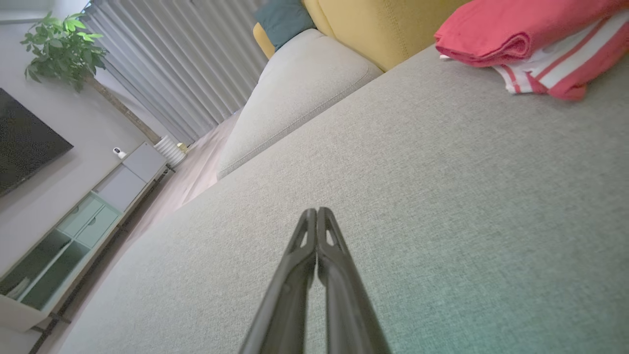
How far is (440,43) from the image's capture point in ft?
0.823

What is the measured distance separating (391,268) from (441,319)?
40 mm

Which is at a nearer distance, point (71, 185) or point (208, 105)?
point (71, 185)

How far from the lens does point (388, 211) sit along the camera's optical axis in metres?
0.186

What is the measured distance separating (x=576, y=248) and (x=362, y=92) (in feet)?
1.088

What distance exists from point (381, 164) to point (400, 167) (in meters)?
0.019

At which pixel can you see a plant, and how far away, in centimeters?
(63, 44), 235.3 centimeters

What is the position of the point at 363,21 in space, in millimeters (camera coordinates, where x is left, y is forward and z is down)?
(-120, 591, -432)

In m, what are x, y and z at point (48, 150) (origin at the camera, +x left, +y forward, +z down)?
(2.436, 2.098, -0.424)

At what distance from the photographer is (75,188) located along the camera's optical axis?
2.217 meters

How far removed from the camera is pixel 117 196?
2.278m

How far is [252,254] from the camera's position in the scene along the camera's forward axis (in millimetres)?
241

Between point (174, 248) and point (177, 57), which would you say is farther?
point (177, 57)

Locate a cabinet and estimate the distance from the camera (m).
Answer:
(88, 211), 1.980 m

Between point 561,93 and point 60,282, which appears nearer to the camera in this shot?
point 561,93

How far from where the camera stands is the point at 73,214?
1.873m

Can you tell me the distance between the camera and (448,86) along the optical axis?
24.8cm

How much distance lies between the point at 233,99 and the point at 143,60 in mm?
1265

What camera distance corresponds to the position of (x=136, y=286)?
0.356m
